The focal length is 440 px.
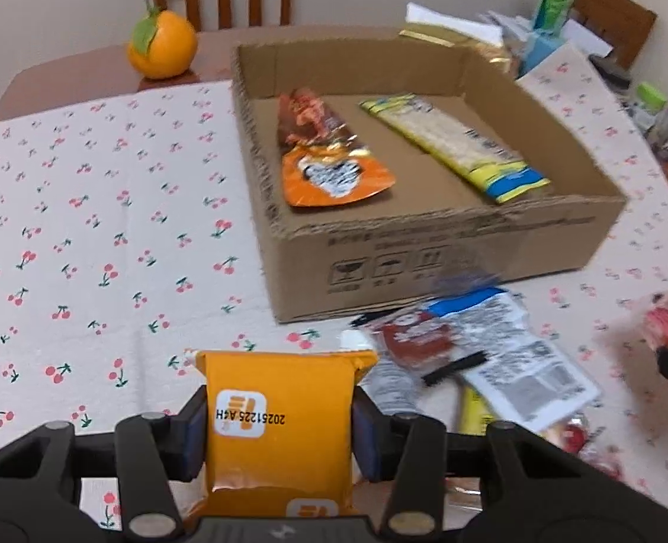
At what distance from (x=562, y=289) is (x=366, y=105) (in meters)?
0.237

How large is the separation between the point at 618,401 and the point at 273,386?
0.831 ft

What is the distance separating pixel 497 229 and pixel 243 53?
267 millimetres

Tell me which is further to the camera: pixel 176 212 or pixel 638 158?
pixel 638 158

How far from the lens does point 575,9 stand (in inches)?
46.96

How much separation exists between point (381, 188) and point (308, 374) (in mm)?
190

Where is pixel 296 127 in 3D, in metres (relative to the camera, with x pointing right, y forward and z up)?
(-0.026, 0.323, 0.110)

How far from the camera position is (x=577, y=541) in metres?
0.051

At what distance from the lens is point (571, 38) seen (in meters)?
1.170

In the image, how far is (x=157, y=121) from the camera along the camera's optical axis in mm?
382

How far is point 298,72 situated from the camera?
388mm

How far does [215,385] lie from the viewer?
0.426 ft

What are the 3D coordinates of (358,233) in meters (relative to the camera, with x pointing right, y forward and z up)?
(0.012, 0.209, 0.018)

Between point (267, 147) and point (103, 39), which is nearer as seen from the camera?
point (267, 147)

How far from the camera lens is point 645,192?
421 millimetres

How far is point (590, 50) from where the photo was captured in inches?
44.20

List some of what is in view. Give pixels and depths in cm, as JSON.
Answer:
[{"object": "orange fruit", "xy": [160, 45], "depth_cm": 40.1}, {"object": "cherry-print tablecloth", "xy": [63, 225], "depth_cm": 29.0}, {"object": "orange packet", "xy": [280, 414], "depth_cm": 12.9}]

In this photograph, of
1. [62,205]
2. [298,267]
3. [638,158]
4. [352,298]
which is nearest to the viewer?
[298,267]
